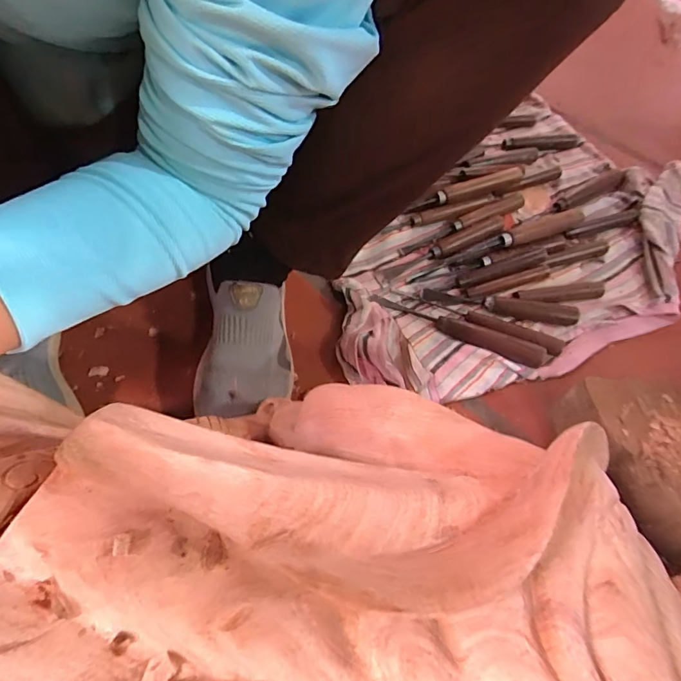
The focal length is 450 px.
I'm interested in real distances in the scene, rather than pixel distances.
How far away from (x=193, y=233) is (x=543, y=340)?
39.9 centimetres

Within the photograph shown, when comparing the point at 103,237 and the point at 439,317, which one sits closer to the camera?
the point at 103,237

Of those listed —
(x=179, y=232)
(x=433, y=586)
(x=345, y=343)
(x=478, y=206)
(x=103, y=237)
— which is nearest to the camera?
(x=433, y=586)

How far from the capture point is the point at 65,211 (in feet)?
0.601

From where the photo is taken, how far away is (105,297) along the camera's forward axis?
197mm

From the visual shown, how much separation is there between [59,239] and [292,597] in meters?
0.166

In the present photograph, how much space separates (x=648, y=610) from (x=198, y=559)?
20.1 cm

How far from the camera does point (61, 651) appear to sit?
0.552 feet

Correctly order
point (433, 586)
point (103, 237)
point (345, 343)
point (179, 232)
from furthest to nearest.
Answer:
point (345, 343) > point (179, 232) > point (103, 237) > point (433, 586)

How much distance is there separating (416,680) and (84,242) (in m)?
0.213

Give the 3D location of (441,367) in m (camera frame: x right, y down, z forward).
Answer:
(0.105, 0.028, 0.467)

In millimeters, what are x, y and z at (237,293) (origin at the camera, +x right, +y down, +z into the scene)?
(-88, -40, 386)

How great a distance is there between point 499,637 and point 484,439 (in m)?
0.113

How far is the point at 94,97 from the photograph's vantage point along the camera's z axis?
27.8 cm

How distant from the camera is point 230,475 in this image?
6.81 inches

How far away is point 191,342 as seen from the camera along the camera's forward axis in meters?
0.461

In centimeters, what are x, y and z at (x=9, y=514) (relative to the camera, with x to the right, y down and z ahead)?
(-14.4, 7.6, 19.7)

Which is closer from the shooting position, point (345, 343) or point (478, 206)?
point (345, 343)

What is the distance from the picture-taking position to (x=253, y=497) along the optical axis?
0.169m

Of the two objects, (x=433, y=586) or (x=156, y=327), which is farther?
(x=156, y=327)

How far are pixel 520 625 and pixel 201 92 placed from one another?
24.7cm

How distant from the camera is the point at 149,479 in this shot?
6.56 inches

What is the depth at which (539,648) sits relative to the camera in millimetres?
182
